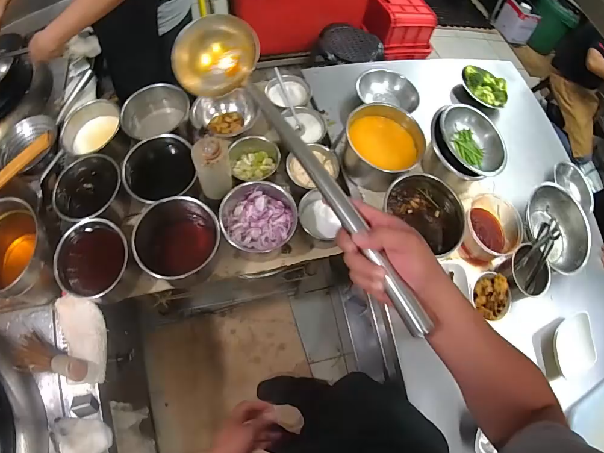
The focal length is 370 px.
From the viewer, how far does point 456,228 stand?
2.455 ft

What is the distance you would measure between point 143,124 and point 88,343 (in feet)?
1.931

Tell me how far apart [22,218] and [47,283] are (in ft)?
1.557

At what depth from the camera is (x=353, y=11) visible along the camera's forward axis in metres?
1.712

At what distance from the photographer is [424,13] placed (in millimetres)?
1673

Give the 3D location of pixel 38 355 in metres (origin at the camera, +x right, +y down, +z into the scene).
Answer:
(-0.657, 0.321, 0.719)

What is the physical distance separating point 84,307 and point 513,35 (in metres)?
3.386

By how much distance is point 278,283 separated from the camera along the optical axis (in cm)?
130.9

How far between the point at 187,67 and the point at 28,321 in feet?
2.523

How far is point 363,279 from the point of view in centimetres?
41.8

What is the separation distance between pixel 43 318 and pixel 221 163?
63.3 cm

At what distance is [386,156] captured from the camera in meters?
0.822

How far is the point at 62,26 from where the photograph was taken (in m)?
0.604

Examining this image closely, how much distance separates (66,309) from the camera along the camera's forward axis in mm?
729

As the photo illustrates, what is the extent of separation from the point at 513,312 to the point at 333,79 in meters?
0.703

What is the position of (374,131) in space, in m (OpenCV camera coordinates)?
(0.167, -0.213, 0.804)

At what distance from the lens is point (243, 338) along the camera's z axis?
152.2 cm

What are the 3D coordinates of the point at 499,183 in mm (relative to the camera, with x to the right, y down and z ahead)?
(528, -120, 882)
